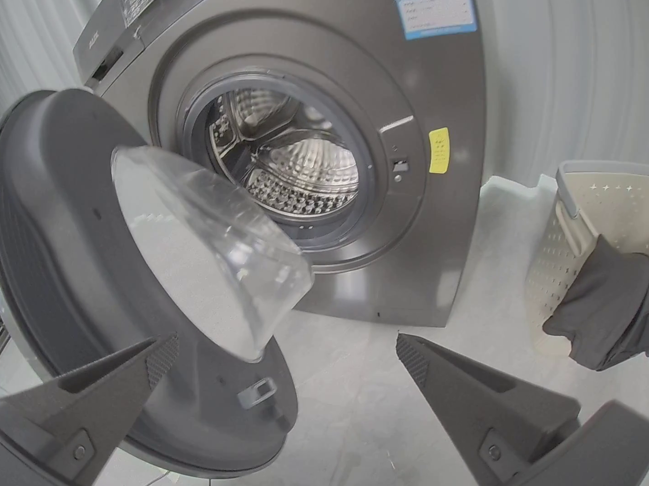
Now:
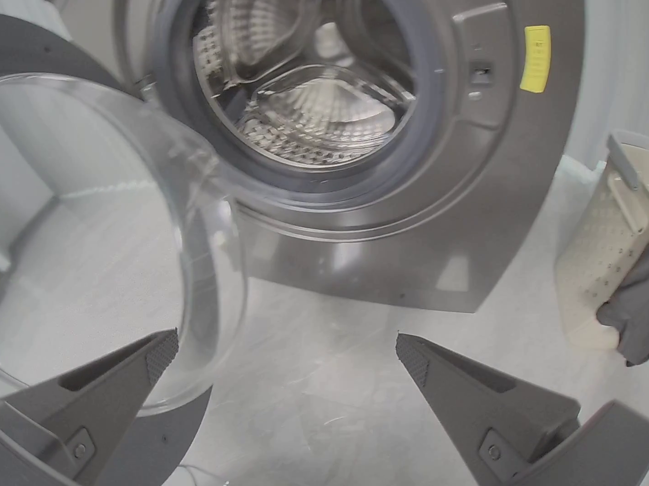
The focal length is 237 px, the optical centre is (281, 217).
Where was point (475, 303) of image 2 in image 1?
[444, 319]
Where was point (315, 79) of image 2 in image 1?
[304, 139]
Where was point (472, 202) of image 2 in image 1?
[411, 245]
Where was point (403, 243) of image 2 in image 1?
[368, 274]
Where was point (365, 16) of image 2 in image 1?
hidden
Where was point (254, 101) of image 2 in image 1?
[257, 154]
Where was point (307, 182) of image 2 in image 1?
[298, 229]
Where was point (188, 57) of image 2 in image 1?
[205, 140]
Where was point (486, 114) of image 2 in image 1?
[408, 189]
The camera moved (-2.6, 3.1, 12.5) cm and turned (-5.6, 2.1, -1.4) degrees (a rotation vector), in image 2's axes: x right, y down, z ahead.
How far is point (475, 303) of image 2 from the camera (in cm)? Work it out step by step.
Same point in image 1: (444, 319)
Lens distortion: too large to triangulate
Depth by eye ≈ 35.2 cm
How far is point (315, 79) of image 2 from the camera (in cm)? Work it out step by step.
Same point in image 1: (304, 139)
Lens distortion: too large to triangulate
Depth by eye ≈ 47.5 cm
